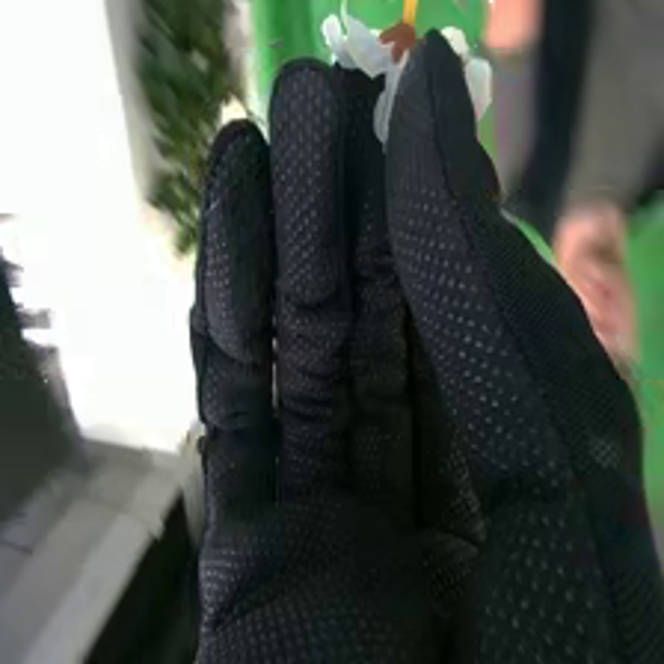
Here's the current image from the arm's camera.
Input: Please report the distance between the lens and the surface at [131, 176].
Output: 255.8 centimetres
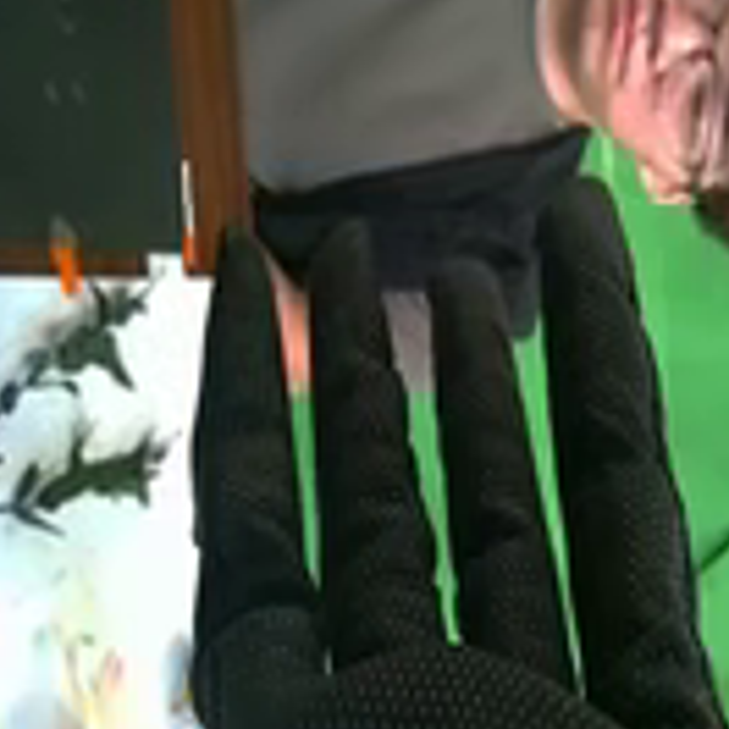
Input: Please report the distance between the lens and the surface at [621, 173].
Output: 123.8 centimetres
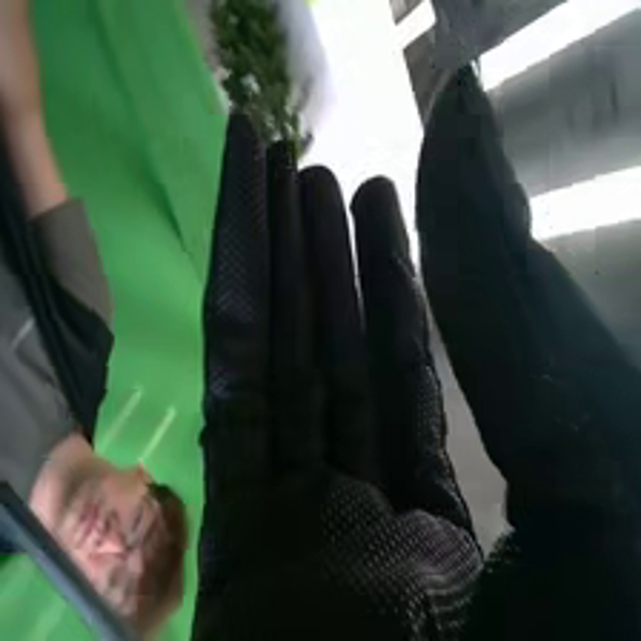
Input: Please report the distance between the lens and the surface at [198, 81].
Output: 128.6 centimetres
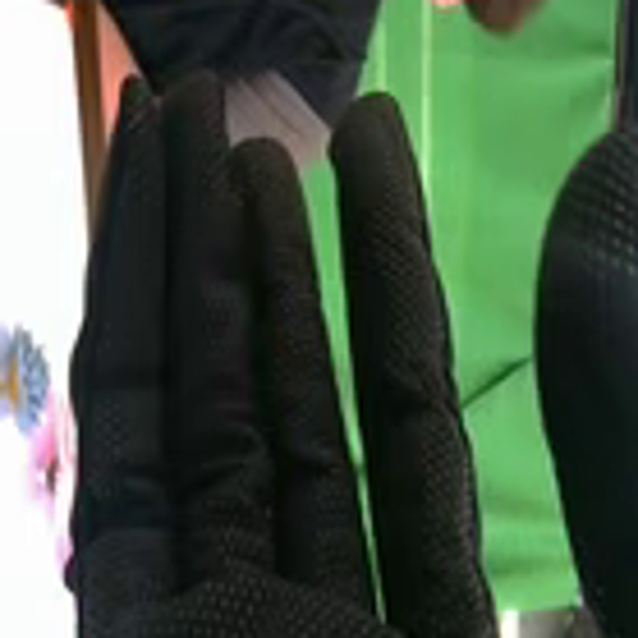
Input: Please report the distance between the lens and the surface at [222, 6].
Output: 79.8 centimetres
